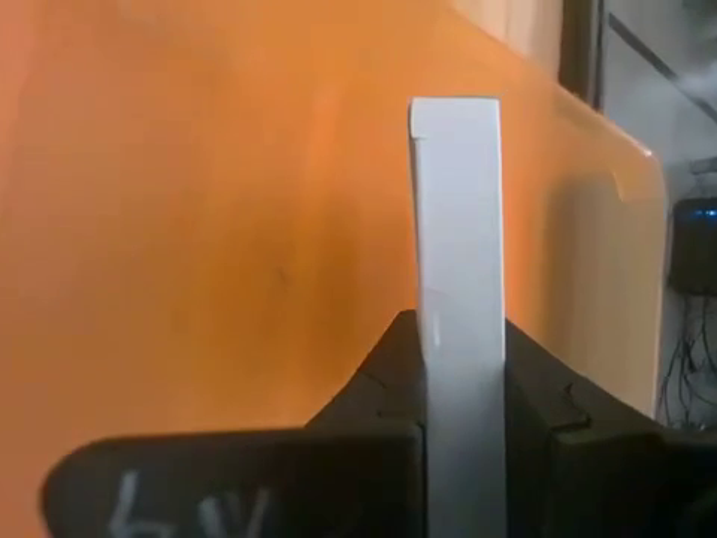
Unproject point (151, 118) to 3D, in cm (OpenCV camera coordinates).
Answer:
(-5.9, -4.3, 14.6)

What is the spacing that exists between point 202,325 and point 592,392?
4.61 inches

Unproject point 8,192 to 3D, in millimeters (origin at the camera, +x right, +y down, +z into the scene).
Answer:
(-86, -19, 129)

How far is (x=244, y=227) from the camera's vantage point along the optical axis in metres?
0.161

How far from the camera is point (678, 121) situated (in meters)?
2.104

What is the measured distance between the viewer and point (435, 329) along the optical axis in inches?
3.02

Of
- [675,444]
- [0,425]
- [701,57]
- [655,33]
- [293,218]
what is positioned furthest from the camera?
[701,57]

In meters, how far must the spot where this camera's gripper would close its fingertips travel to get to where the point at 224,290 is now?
0.081

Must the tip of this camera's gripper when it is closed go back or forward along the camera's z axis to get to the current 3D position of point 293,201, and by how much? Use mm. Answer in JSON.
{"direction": "forward", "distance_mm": 62}

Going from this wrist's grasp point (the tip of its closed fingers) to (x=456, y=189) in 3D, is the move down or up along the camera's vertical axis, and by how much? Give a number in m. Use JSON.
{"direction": "up", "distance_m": 0.031}

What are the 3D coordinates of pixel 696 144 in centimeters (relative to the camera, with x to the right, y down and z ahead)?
(165.4, -61.2, 221.5)

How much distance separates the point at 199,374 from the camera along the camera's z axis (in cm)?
15.2

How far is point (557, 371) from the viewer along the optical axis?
2.96 inches

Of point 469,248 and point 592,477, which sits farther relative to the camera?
point 469,248

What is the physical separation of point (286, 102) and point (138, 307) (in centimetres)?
8.0

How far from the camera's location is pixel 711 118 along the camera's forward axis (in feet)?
7.595

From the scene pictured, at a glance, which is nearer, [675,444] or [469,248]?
[675,444]

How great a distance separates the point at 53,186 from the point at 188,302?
1.81 inches

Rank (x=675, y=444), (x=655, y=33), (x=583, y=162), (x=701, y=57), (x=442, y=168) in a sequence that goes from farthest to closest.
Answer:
(x=701, y=57) > (x=655, y=33) > (x=583, y=162) > (x=442, y=168) > (x=675, y=444)

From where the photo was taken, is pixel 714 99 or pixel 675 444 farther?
pixel 714 99

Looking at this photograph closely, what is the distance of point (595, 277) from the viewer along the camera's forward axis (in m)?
0.243

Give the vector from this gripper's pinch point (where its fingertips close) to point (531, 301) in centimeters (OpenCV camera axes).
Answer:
(6.9, -0.2, 13.9)

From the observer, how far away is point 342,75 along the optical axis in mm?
175

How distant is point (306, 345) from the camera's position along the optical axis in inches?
6.75

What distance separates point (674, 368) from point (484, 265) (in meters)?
2.678

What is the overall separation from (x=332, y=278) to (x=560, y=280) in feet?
0.464

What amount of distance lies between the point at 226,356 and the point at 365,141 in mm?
90
